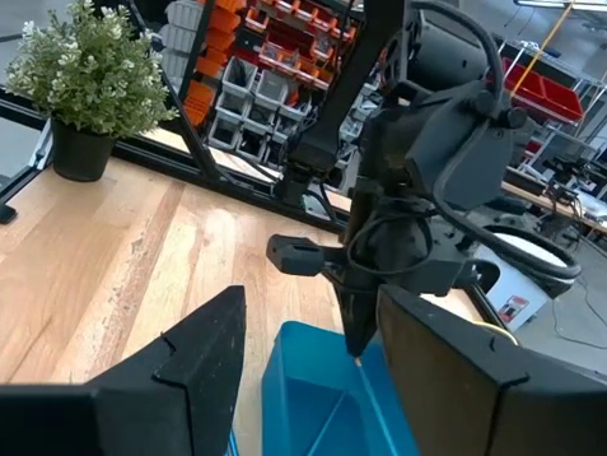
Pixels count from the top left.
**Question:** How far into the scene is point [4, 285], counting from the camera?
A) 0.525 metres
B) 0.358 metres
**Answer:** B)

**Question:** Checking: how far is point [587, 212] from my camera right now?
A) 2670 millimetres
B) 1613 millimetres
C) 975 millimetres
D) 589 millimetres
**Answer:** A)

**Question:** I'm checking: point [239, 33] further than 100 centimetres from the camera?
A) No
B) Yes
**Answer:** B)

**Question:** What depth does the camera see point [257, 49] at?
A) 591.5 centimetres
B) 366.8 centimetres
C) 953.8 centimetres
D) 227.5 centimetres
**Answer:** D)

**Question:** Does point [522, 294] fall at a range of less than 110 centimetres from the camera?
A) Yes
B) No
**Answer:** B)

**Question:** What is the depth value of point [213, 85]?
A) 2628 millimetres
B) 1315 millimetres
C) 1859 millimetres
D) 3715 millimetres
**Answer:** A)

